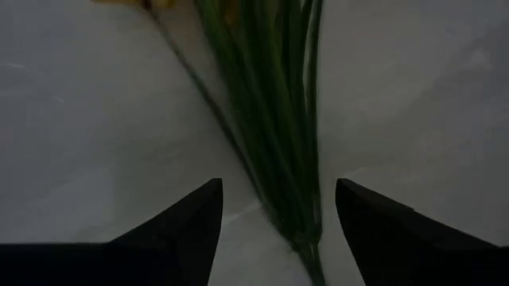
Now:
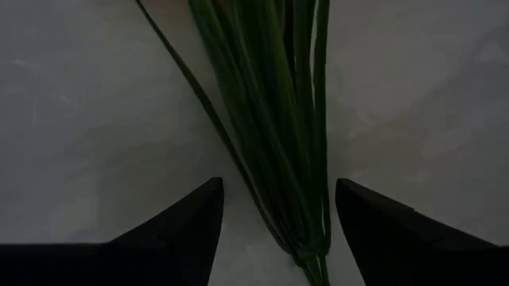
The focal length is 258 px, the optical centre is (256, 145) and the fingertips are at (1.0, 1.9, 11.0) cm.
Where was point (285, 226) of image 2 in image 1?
[283, 217]
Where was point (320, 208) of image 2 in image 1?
[311, 200]
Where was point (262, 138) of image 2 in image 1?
[267, 144]
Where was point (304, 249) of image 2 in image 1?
[299, 236]
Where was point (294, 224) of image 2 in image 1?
[293, 217]
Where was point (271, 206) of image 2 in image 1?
[274, 202]
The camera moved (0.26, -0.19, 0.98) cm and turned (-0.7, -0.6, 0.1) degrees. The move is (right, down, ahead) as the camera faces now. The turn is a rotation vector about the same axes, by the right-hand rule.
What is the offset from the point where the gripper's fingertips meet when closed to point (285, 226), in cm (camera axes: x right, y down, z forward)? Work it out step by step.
In image 1: (283, 217)
Lens distortion: small
Corrected for the turn = (283, 217) rotated by (0.7, 0.6, -0.1) degrees = (286, 214)
Disparity in y = 214 − 226 = -12 px
Pixels from centre = 214 − 145 = 69 px
Depth = (focal length × move down − pixels from centre × move ahead) / disparity = (258 × (-0.19) − 69 × 0.98) / (-12) = (-49.02 − 67.62) / (-12) = -116.64 / (-12) = 9.7 cm
Right of the camera = (x − centre x) × depth / focal length = (285 − 256) × 9.7 / 258 = 1.1 cm
Down from the camera = (y − centre y) × depth / focal length = (226 − 145) × 9.7 / 258 = 3.0 cm
Offset = (right, down, depth) − fingertips = (1.1, 3.0, 9.7) − (1.0, 1.9, 11.0) = (0.1, 1.1, -1.3) cm
Would closing now pinch that exact spot? yes
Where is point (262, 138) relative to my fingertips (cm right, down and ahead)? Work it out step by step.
In image 1: (267, 144)
Lens distortion: small
Corrected for the turn = (267, 144) rotated by (0.7, 0.6, -0.1) degrees = (270, 141)
Disparity in x = 270 − 262 = 8 px, too small to triangulate
Depth ≈ 9.5 cm
Right of the camera = (x − centre x) × depth / focal length = (262 − 256) × 9.5 / 258 = 0.2 cm
Down from the camera = (y − centre y) × depth / focal length = (138 − 145) × 9.5 / 258 = -0.3 cm
Offset = (right, down, depth) − fingertips = (0.2, -0.3, 9.5) − (1.0, 1.9, 11.0) = (-0.8, -2.2, -1.5) cm
Would closing now pinch that exact spot? no
